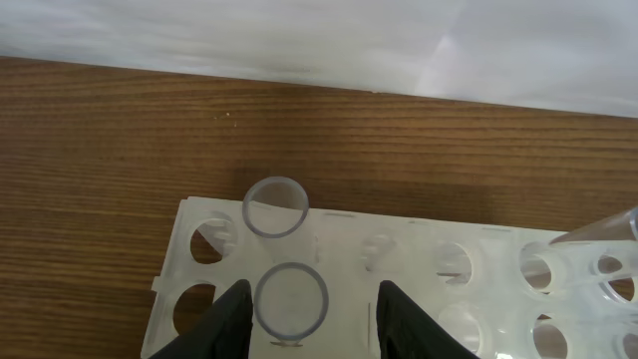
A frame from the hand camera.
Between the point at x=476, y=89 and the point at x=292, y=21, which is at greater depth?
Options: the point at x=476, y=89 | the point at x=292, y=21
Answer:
the point at x=476, y=89
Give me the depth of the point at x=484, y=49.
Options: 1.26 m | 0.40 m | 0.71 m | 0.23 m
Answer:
0.23 m
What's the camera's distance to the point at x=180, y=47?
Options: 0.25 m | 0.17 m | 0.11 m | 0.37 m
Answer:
0.25 m
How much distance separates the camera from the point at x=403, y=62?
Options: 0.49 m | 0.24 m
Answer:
0.24 m
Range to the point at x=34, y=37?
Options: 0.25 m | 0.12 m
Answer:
0.25 m
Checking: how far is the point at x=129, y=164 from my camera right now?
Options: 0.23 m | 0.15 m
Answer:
0.23 m
